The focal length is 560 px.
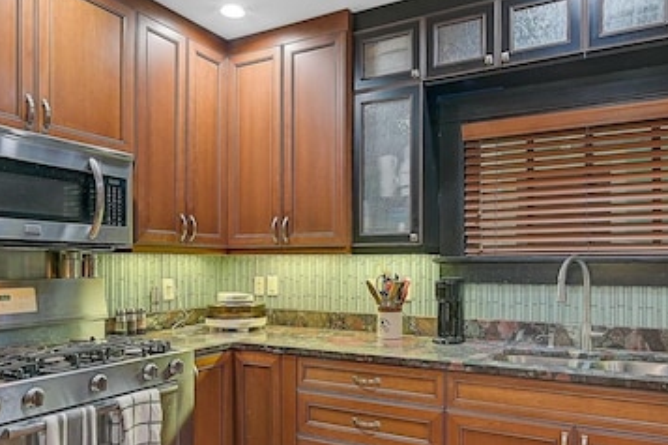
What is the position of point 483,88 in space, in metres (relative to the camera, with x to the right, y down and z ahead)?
(0.74, -0.65, 2.78)

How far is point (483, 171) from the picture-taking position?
9.20 ft

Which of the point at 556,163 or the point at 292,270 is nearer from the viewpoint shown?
the point at 556,163

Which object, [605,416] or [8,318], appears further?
[8,318]

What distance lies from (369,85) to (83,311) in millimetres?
1754

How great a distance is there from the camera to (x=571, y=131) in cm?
260

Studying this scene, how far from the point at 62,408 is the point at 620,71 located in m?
2.58

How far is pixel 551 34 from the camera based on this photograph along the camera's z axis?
2.40 metres

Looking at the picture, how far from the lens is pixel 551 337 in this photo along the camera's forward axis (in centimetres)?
256

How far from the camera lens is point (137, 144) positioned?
8.72 ft

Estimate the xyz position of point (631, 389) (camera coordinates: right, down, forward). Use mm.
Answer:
(1006, 568, 1823)

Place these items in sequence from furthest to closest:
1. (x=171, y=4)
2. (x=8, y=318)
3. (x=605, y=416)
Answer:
(x=171, y=4) → (x=8, y=318) → (x=605, y=416)

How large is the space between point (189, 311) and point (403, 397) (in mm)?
1544

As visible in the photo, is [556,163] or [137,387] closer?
[137,387]

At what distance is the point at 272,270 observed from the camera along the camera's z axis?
3420 millimetres

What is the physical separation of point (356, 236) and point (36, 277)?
4.82 feet

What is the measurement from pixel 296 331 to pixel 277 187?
799mm

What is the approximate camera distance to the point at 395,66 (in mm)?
2800

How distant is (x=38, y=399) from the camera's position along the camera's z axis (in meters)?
1.77

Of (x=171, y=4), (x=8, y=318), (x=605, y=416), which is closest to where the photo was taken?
(x=605, y=416)

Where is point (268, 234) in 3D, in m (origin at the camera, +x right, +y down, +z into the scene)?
(-0.35, 0.07, 3.04)

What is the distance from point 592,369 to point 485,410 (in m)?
0.44

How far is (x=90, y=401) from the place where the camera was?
195 centimetres
